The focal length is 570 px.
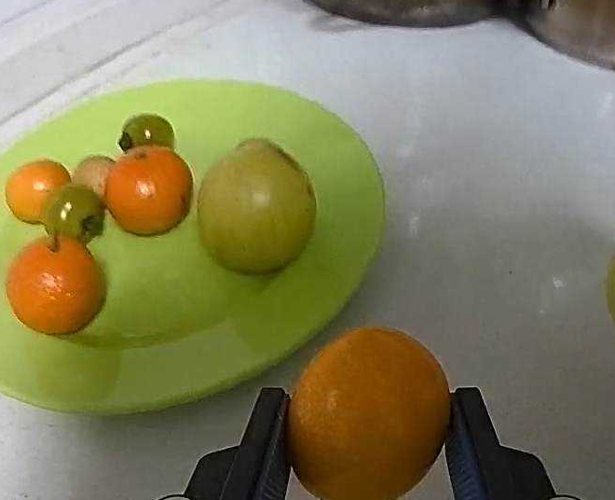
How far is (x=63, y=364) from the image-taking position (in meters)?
0.20

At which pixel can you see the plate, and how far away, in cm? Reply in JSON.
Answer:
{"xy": [277, 347], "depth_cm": 20.1}

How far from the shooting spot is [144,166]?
0.25 m

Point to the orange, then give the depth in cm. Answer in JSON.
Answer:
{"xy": [371, 433], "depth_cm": 10.0}

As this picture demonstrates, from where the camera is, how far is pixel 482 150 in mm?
312

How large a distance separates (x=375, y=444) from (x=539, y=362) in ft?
0.45

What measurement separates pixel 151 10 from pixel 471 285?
0.35 meters

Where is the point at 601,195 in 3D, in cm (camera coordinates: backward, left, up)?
(-28.3, -16.0, 3.1)

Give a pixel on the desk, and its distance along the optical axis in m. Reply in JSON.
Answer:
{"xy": [562, 186], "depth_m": 0.288}

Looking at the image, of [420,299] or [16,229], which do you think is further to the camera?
[16,229]

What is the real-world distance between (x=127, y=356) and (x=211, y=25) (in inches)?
12.98

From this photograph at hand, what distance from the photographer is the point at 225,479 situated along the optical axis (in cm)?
8.7

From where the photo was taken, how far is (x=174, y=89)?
332 millimetres

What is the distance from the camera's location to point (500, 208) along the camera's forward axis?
276 mm

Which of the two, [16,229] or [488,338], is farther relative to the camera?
[16,229]

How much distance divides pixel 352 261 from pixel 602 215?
0.14 meters

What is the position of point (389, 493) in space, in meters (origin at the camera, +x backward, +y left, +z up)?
(-0.102, -0.015, -0.047)

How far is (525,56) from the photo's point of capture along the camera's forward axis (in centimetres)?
40.0

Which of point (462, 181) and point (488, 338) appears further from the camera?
point (462, 181)

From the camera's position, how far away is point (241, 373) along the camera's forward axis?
19.3 centimetres
